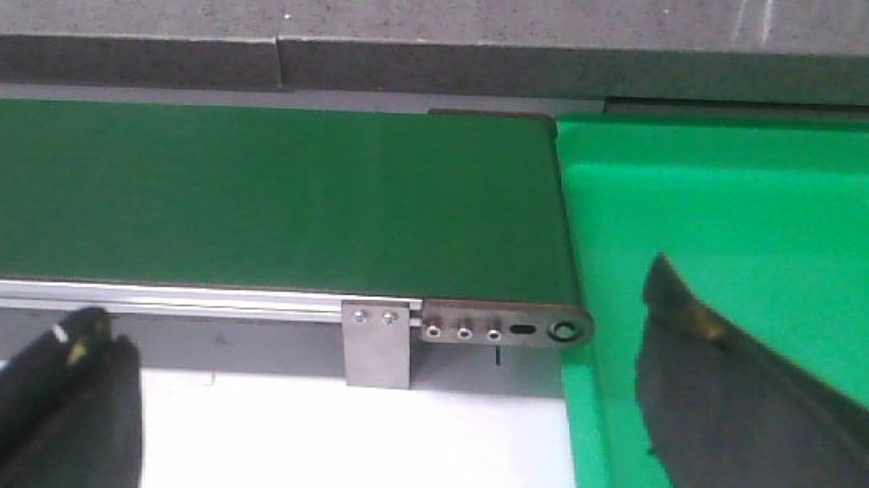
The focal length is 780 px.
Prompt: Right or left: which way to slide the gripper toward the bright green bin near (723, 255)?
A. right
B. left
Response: A.

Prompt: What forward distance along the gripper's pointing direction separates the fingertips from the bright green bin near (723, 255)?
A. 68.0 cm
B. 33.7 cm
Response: B.

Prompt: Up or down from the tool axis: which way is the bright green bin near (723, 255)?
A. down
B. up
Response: A.

